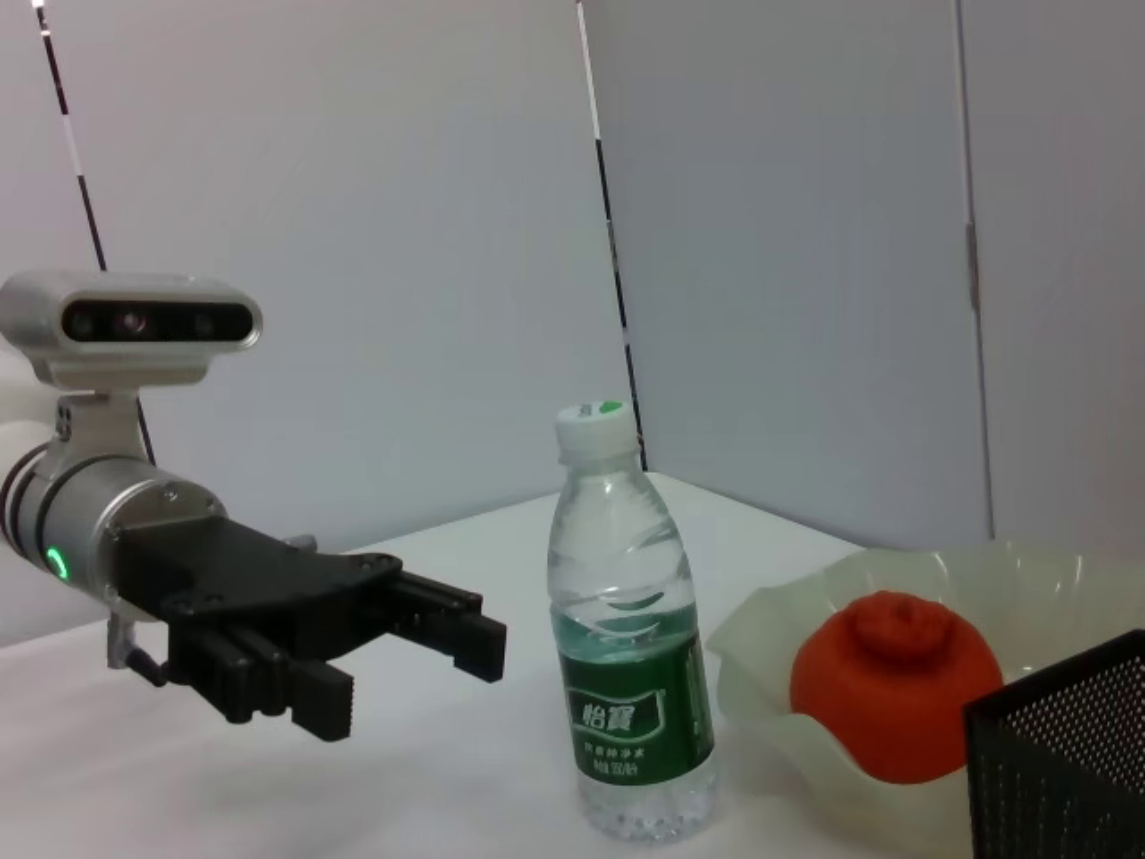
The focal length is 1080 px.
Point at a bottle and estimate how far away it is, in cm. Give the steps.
Position in the image: (627, 661)
Edge pixels: (553, 634), (696, 612)
Span in pixels = √((696 - 553)² + (634 - 612)²) = 145 px
Physical span ≈ 5.9 cm
Depth = focal length × physical span / span in pixels = 1080 × 5.9 / 145 = 43.9 cm
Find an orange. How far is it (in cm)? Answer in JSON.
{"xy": [893, 680], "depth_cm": 45.2}
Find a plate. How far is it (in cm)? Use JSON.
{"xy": [1036, 589], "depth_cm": 52.7}
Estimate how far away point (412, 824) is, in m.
0.485
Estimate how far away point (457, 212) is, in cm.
89.3
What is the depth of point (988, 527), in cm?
62.8
